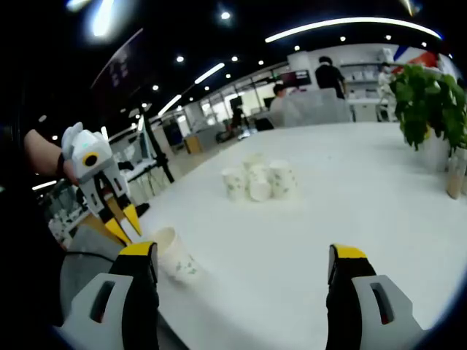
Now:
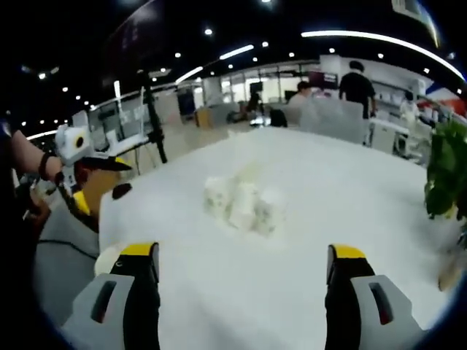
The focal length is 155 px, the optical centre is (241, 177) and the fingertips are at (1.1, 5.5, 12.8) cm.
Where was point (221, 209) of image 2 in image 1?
[241, 190]
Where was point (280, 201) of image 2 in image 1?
[286, 165]
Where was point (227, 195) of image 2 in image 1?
[243, 178]
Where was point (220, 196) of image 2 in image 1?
[238, 179]
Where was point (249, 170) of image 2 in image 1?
[255, 157]
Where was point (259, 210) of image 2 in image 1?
[271, 178]
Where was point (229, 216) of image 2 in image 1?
[249, 193]
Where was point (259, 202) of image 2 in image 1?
[270, 172]
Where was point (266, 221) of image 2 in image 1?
[279, 183]
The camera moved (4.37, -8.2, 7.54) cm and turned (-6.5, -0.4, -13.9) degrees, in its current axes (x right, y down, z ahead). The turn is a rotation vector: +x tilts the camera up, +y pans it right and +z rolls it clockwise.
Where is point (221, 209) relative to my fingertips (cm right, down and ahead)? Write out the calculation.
In image 1: (241, 190)
Lens distortion: small
With the camera's turn undone = (241, 190) rotated by (6.5, 0.4, 13.9) degrees = (241, 172)
Parallax in y = 172 - 209 = -37 px
Pixels from centre = 172 - 177 = -5 px
Depth = (focal length × move down - pixels from centre × move ahead) / parallax = (155 × (-8.2) - (-5) × 7.54) / (-37) = (-1271 - (-37.7)) / (-37) = -1233.3 / (-37) = 33.3 cm
Right of the camera ≈ -4.4 cm
Down from the camera ≈ 7.0 cm
Offset = (right, down, depth) - fingertips = (-4.4, 7.0, 33.3) - (1.1, 5.5, 12.8) = (-5.5, 1.5, 20.5) cm
Would the fingertips close on that exact spot? no
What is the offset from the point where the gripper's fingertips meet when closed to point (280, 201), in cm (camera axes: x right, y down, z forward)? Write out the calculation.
In image 1: (286, 165)
Lens distortion: small
With the camera's turn undone = (286, 165) rotated by (6.5, 0.4, 13.9) degrees = (291, 159)
Parallax in y = 159 - 201 = -42 px
Pixels from centre = 159 - 177 = -18 px
Depth = (focal length × move down - pixels from centre × move ahead) / parallax = (155 × (-8.2) - (-18) × 7.54) / (-42) = (-1271 - (-135.72)) / (-42) = -1135.28 / (-42) = 27.0 cm
Right of the camera ≈ 7.0 cm
Down from the camera ≈ 4.2 cm
Offset = (right, down, depth) - fingertips = (7.0, 4.2, 27.0) - (1.1, 5.5, 12.8) = (5.9, -1.3, 14.2) cm
Would the fingertips close on that exact spot? no
